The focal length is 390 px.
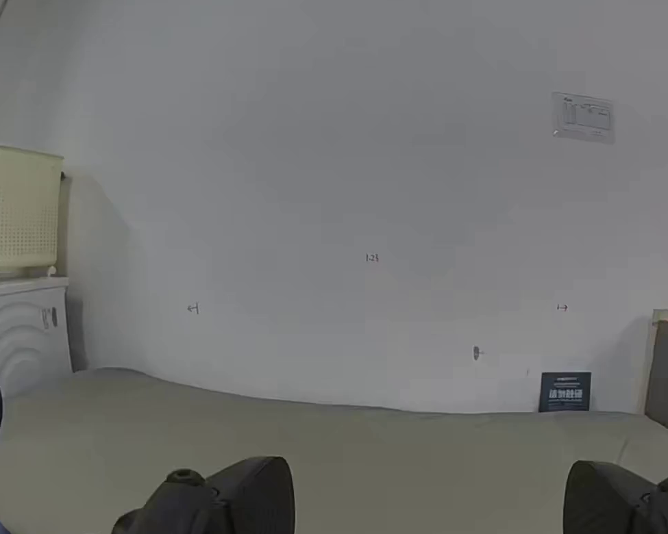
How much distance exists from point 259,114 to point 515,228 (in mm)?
921

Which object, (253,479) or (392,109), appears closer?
(253,479)

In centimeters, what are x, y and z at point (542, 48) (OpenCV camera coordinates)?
(64.7, -75.4, 104.3)

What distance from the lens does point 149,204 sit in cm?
138.3

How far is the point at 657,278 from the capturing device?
0.950 metres

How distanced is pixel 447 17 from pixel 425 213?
700 mm

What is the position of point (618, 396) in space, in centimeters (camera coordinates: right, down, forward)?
(91.0, 42.7, 98.1)

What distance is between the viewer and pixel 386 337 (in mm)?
1171

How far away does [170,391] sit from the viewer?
1220 millimetres

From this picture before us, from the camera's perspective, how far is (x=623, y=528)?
5.5 cm

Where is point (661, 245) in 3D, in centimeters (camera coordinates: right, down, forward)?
(104.2, -8.9, 94.5)

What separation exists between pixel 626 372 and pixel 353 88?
4.265ft

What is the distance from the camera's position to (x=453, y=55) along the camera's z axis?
3.663 ft

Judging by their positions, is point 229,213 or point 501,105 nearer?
point 501,105

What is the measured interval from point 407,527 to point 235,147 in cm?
121.0

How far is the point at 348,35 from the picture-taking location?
3.926 feet

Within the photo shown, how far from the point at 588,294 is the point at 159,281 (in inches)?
57.91

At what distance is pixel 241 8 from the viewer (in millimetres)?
1297

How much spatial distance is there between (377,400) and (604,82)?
4.305ft

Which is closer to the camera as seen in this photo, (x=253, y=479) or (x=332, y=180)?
(x=253, y=479)

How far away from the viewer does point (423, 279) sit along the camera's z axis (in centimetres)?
114.6
